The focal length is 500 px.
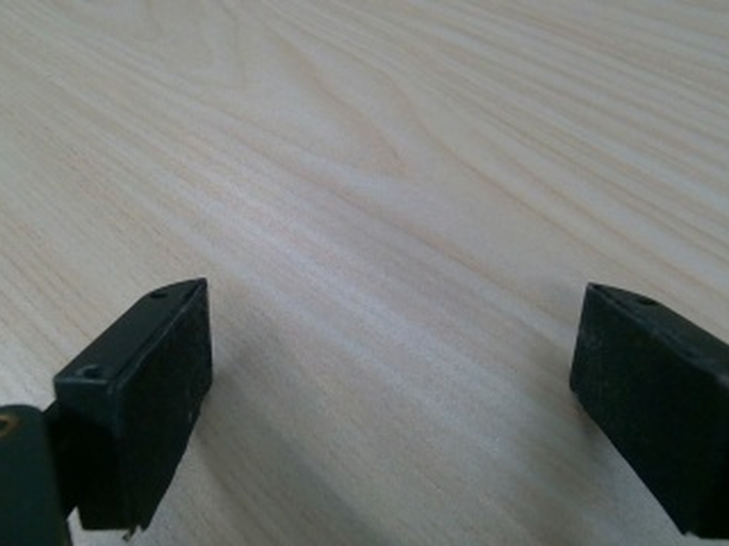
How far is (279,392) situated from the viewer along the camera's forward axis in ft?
0.340

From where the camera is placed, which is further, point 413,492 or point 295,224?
point 295,224

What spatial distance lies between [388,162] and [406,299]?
4.1 centimetres

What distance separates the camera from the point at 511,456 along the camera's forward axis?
10.1 cm

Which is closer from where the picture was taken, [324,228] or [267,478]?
[267,478]

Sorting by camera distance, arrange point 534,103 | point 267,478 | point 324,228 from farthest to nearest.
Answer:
point 534,103, point 324,228, point 267,478

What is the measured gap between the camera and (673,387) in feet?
0.228

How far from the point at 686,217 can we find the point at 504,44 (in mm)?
76

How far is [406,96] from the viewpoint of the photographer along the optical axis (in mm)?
146

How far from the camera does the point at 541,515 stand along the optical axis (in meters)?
0.096

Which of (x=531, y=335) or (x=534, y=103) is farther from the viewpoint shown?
(x=534, y=103)

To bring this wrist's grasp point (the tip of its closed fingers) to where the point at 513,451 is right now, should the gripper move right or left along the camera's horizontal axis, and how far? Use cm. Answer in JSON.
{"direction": "right", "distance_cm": 2.6}

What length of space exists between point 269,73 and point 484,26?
0.236ft

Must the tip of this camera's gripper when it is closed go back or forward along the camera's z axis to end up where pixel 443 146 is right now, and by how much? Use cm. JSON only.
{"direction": "forward", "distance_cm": 2.5}

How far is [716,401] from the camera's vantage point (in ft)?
0.205

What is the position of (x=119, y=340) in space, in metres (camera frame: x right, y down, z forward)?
(-0.033, 0.009, 0.064)

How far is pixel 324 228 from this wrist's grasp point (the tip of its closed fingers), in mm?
25

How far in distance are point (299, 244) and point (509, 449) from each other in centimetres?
6.5

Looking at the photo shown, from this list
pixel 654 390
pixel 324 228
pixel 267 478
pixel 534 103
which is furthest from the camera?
pixel 534 103

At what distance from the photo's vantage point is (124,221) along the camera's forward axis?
0.122m

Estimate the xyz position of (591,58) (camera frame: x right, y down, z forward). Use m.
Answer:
(0.071, -0.067, 0.157)

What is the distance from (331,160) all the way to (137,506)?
96 millimetres

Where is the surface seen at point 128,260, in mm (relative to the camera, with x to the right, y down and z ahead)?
(-57, -3, 117)

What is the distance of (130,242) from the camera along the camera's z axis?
0.119 meters

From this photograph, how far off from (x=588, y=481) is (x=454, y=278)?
5.0 centimetres

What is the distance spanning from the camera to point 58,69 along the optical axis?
148 mm

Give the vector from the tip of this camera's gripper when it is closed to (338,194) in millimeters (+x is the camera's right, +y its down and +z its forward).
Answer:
(-11, -27, 16)
